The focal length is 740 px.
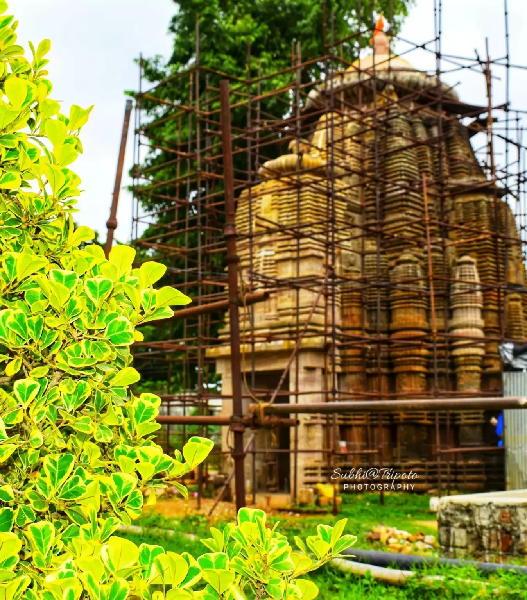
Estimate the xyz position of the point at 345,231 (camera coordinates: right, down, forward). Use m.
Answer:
(1.50, -1.27, 13.54)

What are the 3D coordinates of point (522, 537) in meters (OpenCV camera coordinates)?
(1.76, 1.61, 5.00)

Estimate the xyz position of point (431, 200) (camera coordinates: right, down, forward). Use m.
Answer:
(3.34, -1.99, 14.68)

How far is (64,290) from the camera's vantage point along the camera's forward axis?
158 cm

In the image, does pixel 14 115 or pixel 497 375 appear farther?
pixel 497 375

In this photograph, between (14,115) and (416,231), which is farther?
(416,231)

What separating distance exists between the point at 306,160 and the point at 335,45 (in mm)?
2072

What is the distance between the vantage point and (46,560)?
4.87ft

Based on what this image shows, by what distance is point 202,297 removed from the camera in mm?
12094

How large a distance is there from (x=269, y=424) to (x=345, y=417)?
25.9 ft

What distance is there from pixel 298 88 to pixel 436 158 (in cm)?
413

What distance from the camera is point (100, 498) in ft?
5.37

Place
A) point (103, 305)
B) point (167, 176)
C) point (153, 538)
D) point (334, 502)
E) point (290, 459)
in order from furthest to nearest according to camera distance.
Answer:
point (167, 176) → point (290, 459) → point (334, 502) → point (153, 538) → point (103, 305)

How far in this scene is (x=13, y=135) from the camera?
1.82m

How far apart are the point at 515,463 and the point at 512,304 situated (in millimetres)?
3907

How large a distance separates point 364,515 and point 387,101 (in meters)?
8.77

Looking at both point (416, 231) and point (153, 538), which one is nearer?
point (153, 538)

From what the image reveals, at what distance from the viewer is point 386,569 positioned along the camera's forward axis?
4324 mm

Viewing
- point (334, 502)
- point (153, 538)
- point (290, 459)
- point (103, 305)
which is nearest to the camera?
point (103, 305)

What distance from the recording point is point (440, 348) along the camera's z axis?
12828 mm

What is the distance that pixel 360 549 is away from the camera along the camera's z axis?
501 cm

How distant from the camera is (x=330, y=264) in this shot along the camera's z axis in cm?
1273

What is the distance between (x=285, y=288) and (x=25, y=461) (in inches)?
377
